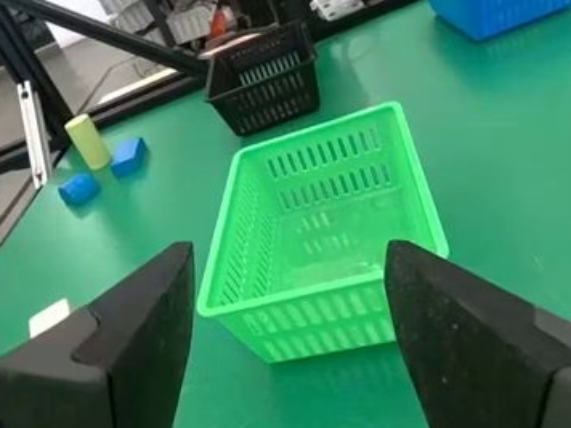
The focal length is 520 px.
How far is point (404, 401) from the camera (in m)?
0.22
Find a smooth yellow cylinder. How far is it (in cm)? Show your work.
Position in the image: (80, 129)
Edge pixels: (74, 117), (103, 167)
Apparent span = √((103 - 74)² + (167 - 117)²) = 58 px
Real span ≈ 6.4 cm
Depth = focal length × real span / apparent span = 520 × 6.4 / 58 = 57.4 cm
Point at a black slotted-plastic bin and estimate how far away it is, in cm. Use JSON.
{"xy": [270, 58], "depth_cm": 58.5}
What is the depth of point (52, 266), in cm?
45.1
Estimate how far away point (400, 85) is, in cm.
46.9
